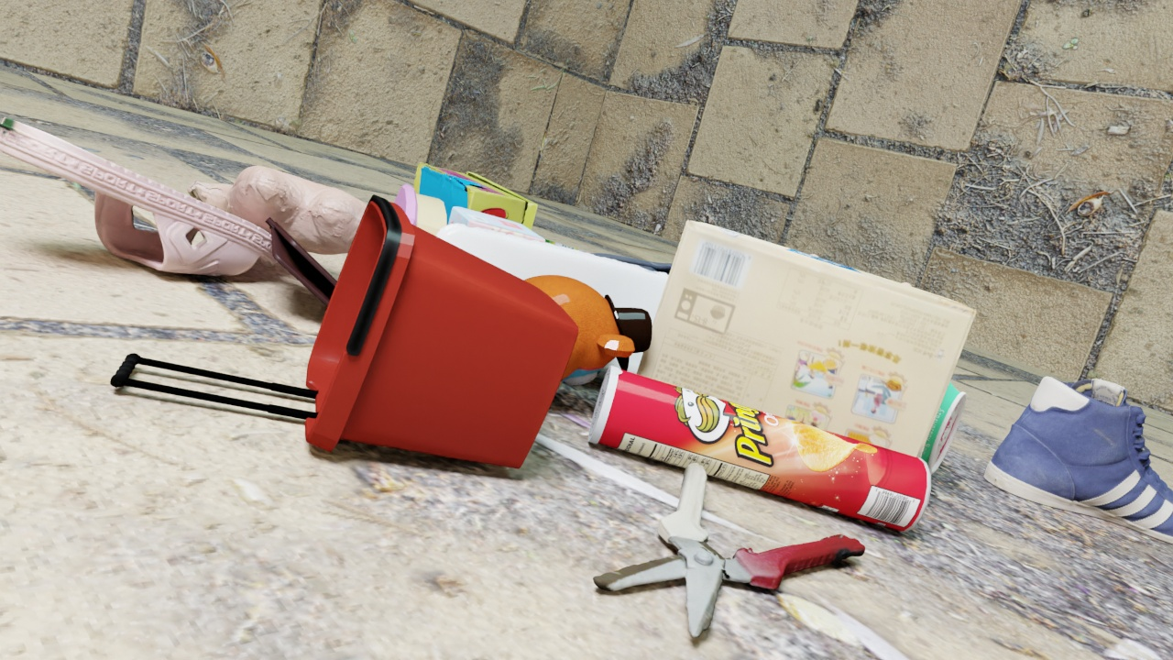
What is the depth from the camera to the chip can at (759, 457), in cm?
54.8
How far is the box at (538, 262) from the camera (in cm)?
70.1
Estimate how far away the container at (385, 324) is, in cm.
44.9
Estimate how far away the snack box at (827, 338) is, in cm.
61.6
